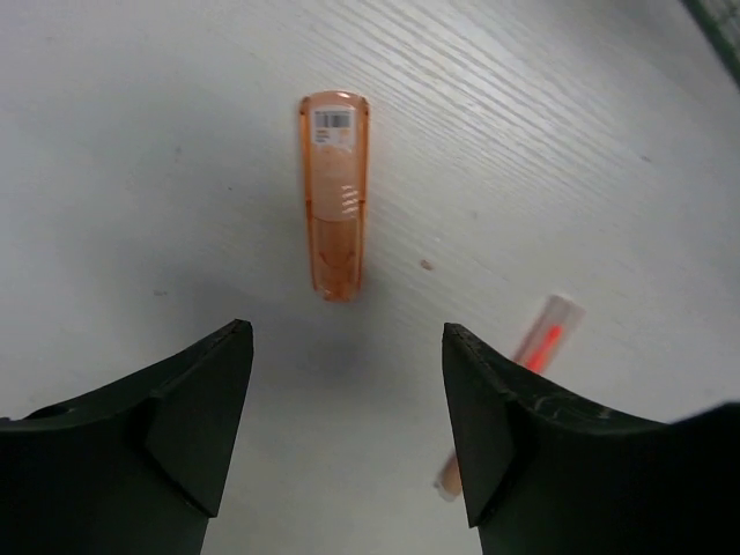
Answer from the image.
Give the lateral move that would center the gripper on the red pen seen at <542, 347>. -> Right 9.1 centimetres
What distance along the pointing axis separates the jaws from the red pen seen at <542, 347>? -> About 3.1 centimetres
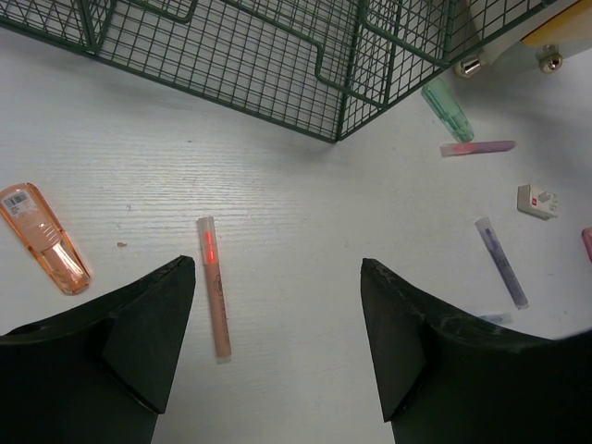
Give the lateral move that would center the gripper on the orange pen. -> Left 5.6 centimetres
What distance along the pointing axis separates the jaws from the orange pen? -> About 6.7 centimetres
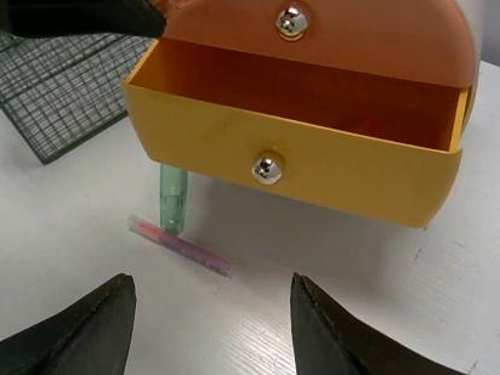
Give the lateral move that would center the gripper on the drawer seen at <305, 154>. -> Right 5.2 centimetres
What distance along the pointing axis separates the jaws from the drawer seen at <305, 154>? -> About 15.1 centimetres
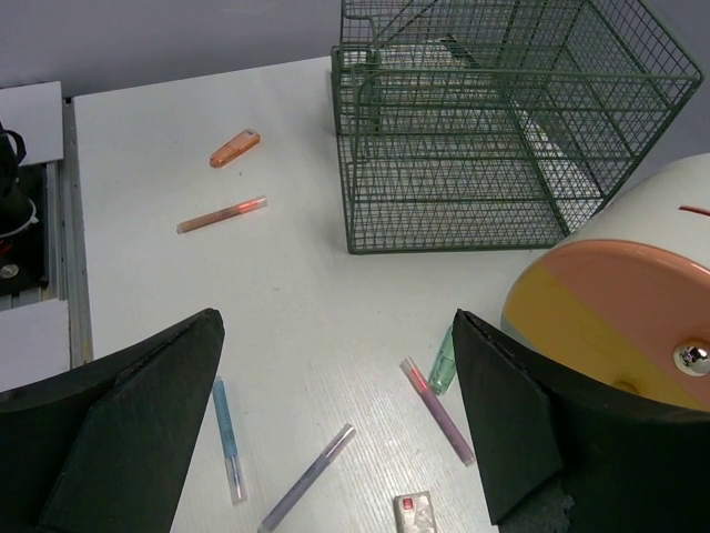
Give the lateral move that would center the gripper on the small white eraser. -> Right 5.7 centimetres
